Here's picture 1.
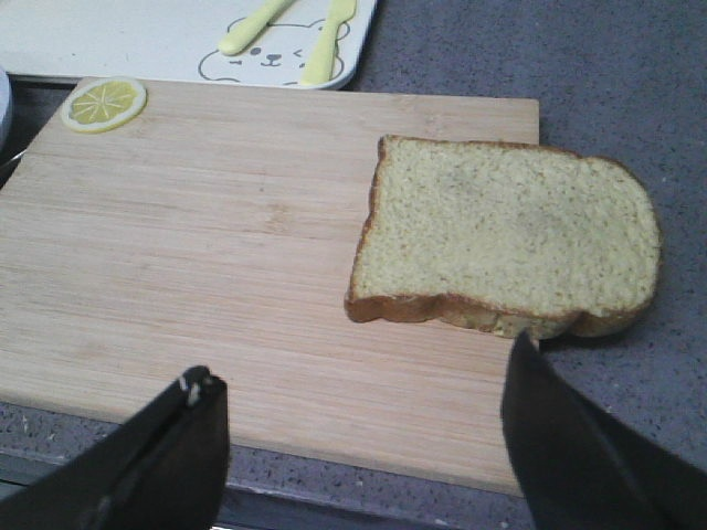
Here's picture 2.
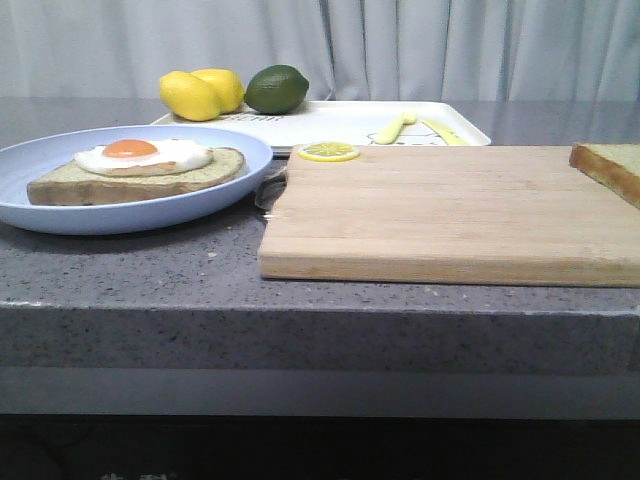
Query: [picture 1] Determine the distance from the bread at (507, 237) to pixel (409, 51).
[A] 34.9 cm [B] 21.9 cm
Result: [B] 21.9 cm
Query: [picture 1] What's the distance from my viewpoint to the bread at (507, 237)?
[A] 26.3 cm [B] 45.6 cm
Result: [A] 26.3 cm
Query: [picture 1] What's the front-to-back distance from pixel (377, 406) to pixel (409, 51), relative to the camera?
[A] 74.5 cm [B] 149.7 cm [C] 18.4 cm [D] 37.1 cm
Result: [C] 18.4 cm
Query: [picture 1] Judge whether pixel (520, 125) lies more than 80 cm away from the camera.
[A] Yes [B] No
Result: [B] No
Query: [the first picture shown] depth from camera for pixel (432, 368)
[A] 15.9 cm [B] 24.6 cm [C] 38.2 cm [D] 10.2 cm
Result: [B] 24.6 cm
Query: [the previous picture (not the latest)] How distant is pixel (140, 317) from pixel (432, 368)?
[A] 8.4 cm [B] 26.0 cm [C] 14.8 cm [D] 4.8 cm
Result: [C] 14.8 cm
